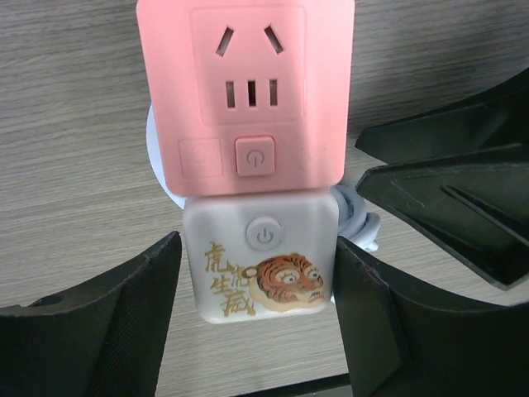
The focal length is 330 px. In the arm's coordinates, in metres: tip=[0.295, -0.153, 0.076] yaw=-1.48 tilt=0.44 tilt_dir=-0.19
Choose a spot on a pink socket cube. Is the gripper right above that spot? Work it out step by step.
Pink socket cube: at (249, 76)
Going straight down, the gripper lands at: (257, 240)
Error right in the image ≈ -0.005 m
Error up in the image ≈ 0.074 m
Image right, in the arm's axes = (cos(yaw), sin(yaw)) = (cos(-1.48), sin(-1.48)) = (0.091, -0.996)
Image up, in the arm's axes = (-sin(yaw), cos(yaw)) = (0.996, 0.091)
Move = error right × image right + error up × image up = -0.005 × (0.091, -0.996) + 0.074 × (0.996, 0.091) = (0.073, 0.012) m
Goal = tip + move = (0.295, -0.153) + (0.073, 0.012) = (0.368, -0.141) m
Distance to move = √(0.073² + 0.012²) = 0.074 m
Lined up (within 0.02 m)? 0.074 ≥ 0.02, so no
